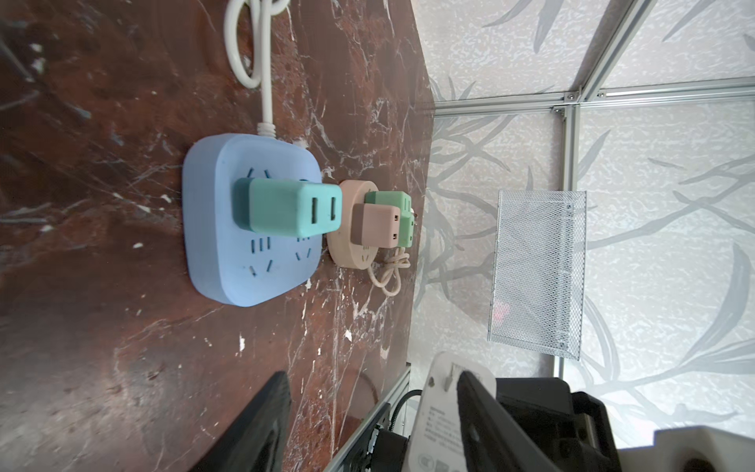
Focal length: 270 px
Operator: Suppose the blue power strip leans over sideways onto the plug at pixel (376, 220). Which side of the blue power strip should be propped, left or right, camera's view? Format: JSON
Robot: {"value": "right"}
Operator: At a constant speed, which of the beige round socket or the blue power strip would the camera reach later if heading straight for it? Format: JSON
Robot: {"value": "the beige round socket"}
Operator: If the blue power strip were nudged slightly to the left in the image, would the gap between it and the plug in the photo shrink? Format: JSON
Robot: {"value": "no"}
